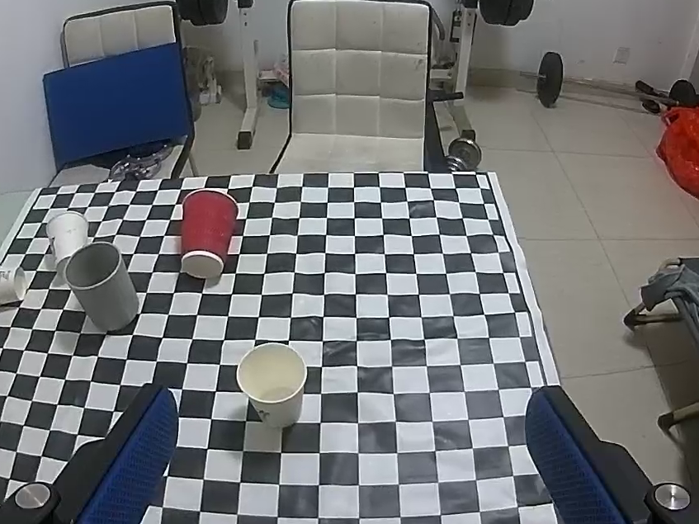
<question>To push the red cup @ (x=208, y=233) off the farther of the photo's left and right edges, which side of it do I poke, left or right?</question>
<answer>Left</answer>
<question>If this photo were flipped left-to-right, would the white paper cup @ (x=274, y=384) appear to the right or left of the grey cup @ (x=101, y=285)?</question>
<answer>Left</answer>
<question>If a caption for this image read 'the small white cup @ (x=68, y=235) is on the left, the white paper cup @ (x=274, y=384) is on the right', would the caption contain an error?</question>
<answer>No</answer>
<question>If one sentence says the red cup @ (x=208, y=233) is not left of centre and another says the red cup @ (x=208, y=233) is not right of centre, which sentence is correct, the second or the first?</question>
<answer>The second</answer>
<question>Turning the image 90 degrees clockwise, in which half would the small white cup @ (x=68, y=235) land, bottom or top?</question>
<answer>Top</answer>
